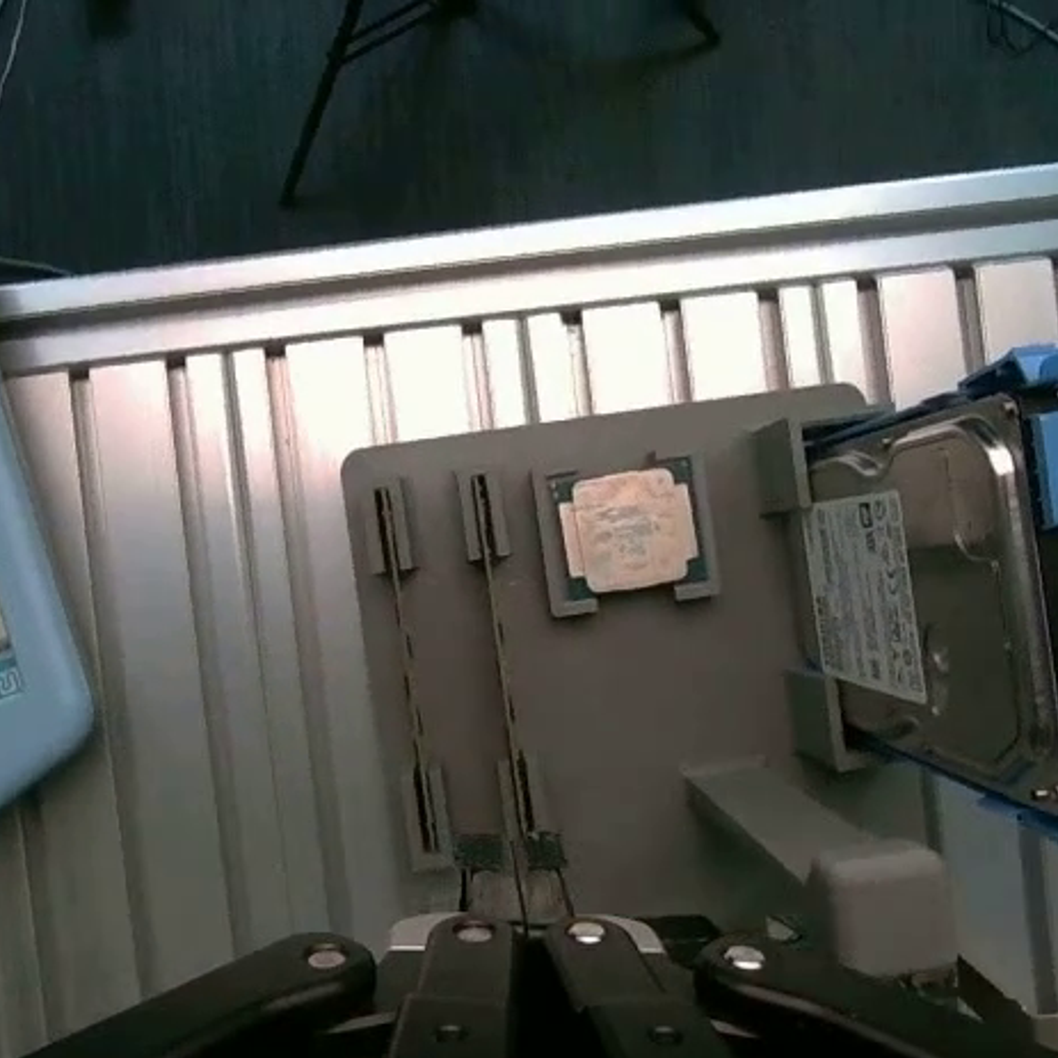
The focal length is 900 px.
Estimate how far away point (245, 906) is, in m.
0.358
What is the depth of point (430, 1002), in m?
0.087
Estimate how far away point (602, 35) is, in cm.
118.3
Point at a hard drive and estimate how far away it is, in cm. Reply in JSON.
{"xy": [965, 592], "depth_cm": 22.7}
